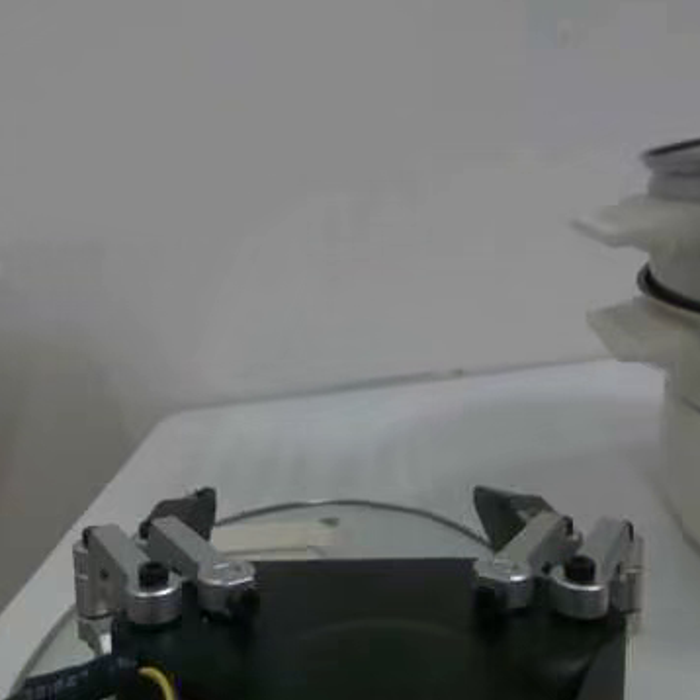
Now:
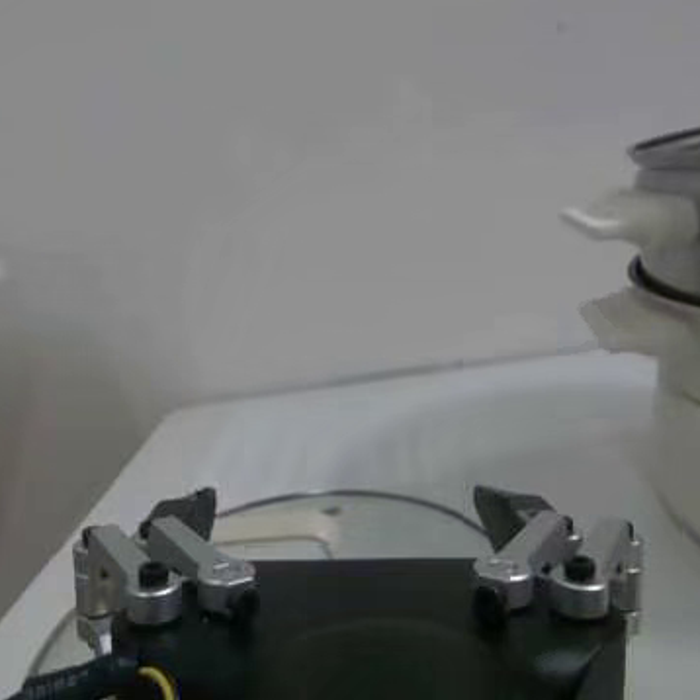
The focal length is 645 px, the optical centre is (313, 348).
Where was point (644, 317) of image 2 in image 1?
[654, 326]
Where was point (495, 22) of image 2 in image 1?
[499, 26]
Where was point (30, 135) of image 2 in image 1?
[26, 133]
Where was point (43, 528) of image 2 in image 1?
[34, 532]
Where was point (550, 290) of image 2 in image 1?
[551, 297]
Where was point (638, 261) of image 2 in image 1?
[647, 268]
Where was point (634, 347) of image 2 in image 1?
[643, 356]
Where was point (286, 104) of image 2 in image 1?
[287, 105]
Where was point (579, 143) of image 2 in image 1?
[582, 149]
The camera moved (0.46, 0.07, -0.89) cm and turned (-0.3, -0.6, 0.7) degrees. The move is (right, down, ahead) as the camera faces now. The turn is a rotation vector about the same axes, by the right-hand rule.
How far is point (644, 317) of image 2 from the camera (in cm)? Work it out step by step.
Same point in image 1: (654, 326)
Lens distortion: small
With the camera's turn undone = (654, 326) rotated by (0.3, 0.6, -0.7) degrees = (662, 318)
Shift in x = 662 - 644 = 18 px
Pixels from centre = 662 - 313 = 349 px
Depth = (focal length · move right - pixels from centre · move ahead) / shift = (645 · 0.46 - 349 · (-0.89)) / 18 = (296.7 - (-310.61)) / 18 = 607.31 / 18 = 33.7 cm
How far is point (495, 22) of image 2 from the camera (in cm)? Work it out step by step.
Same point in image 1: (499, 26)
Lens distortion: small
With the camera's turn undone = (499, 26) rotated by (0.3, 0.6, -0.7) degrees = (503, 18)
Shift in x = 503 - 495 = 8 px, too small to triangulate
Depth by eye ≈ 60.9 cm
